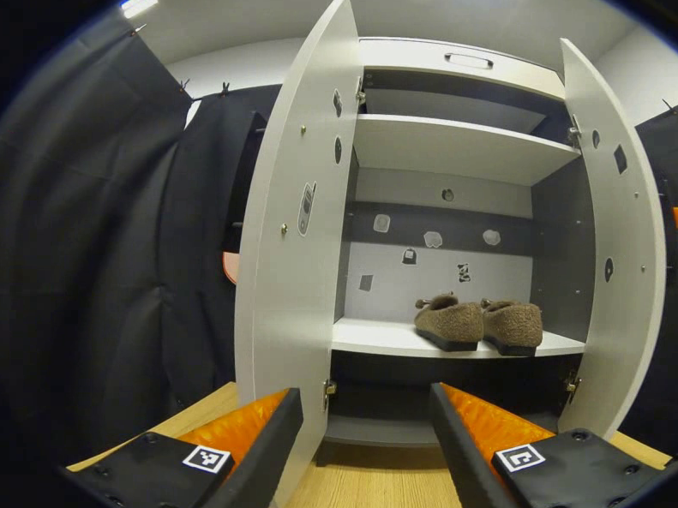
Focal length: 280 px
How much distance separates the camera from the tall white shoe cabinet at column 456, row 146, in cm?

about 51.7 cm

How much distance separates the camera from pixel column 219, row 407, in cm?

about 70.8 cm

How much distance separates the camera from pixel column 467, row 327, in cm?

about 34.6 cm

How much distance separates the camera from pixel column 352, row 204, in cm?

about 66.6 cm

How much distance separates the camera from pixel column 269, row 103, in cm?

about 107.2 cm

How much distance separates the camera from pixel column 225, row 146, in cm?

about 104.8 cm

